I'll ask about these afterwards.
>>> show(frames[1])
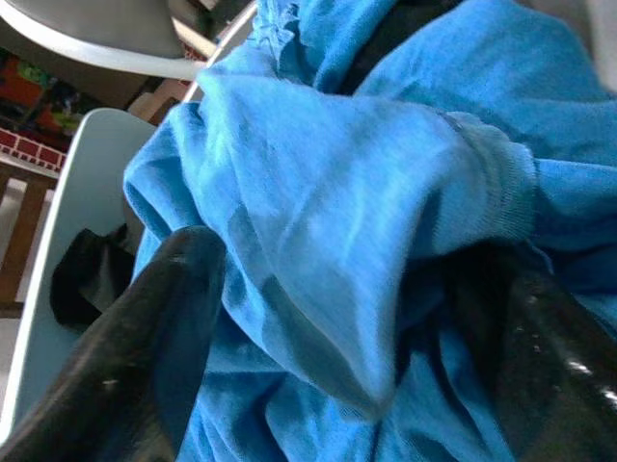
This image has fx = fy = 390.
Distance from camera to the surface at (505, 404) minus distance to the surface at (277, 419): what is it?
-3.9 cm
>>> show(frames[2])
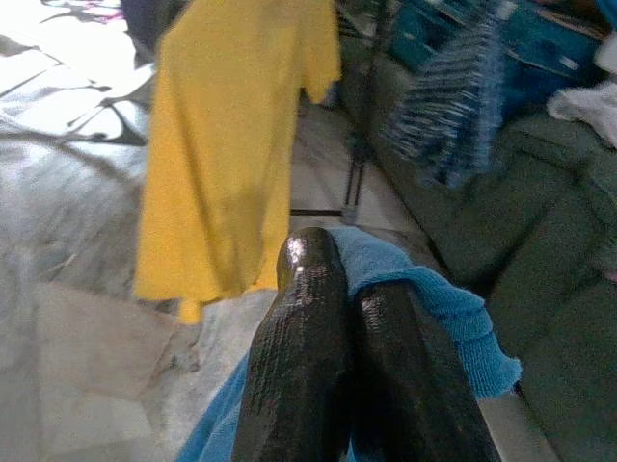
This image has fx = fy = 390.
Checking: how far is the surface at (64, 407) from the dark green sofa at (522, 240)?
102.2 cm
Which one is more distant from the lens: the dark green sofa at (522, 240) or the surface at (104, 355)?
The dark green sofa at (522, 240)
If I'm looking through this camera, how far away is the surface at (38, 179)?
106.3 cm
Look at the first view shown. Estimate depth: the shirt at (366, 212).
7.7 cm
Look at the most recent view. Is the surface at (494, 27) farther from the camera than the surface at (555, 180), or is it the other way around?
The surface at (555, 180)
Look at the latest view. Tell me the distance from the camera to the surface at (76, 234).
96.8 cm
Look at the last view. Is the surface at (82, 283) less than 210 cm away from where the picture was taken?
Yes
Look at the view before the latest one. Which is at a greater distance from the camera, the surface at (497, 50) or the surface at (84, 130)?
The surface at (84, 130)
